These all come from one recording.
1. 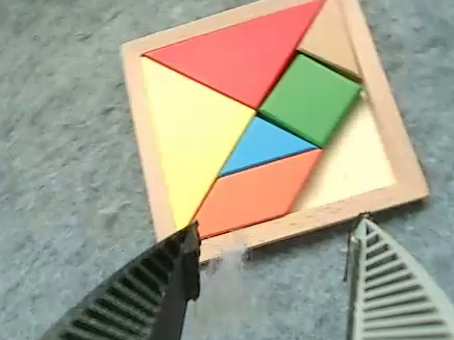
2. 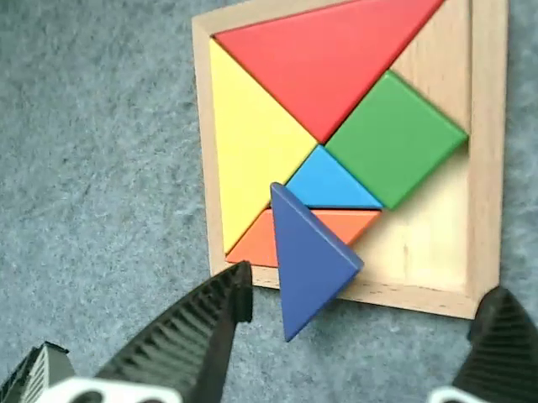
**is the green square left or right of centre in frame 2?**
Right

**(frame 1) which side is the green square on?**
Right

